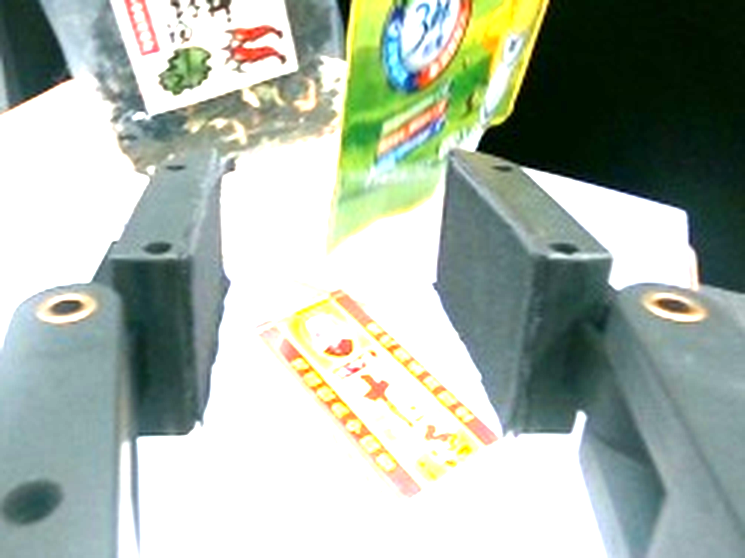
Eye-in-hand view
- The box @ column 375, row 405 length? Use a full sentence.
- The physical length of the box @ column 375, row 405 comes to roughly 122mm.
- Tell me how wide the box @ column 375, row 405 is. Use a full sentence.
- The box @ column 375, row 405 is approximately 64mm in width.
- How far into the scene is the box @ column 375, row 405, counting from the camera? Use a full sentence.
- Measured from the camera, the box @ column 375, row 405 is 299mm away.
